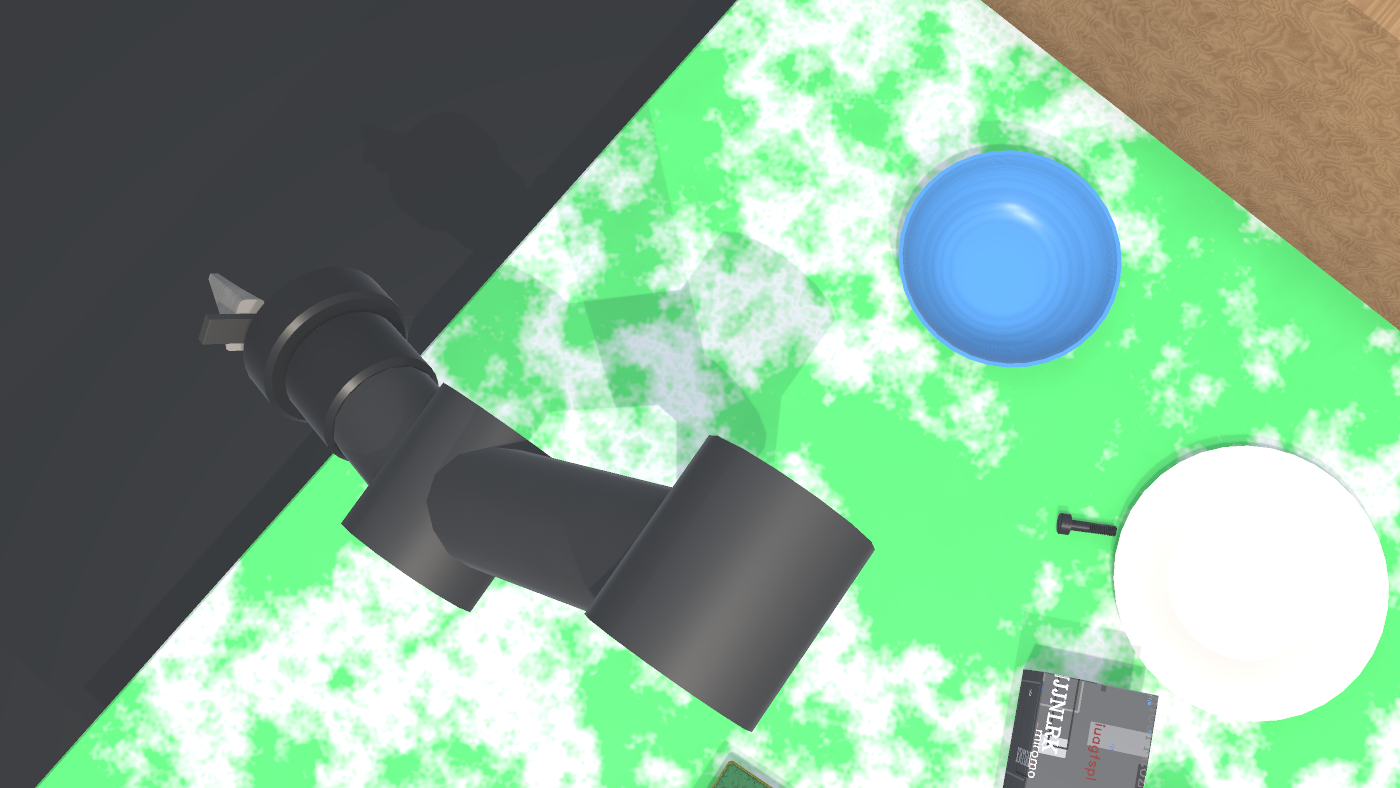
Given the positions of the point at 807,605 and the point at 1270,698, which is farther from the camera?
the point at 1270,698

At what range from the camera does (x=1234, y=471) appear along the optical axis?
44.09 inches

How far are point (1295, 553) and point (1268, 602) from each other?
0.134 ft

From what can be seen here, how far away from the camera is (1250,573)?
111.7cm

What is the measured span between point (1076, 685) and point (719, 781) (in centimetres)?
25.0

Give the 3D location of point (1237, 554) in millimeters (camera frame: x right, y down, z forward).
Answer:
(385, 115, 1119)

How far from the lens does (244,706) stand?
111.3 cm

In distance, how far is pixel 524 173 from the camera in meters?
1.945

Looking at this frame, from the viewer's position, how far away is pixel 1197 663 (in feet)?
3.615

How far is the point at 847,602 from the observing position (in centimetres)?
112.0

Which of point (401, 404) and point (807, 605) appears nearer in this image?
point (807, 605)

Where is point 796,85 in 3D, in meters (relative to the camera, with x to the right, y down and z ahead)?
(0.073, -0.233, 1.179)

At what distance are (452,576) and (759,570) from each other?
0.222 m

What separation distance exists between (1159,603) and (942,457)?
0.603 feet

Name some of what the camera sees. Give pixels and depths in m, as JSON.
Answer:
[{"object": "bolt", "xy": [1082, 526], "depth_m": 1.116}]

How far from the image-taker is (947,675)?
3.649ft

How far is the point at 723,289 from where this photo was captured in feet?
3.791

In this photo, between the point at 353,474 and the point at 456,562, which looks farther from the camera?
the point at 353,474
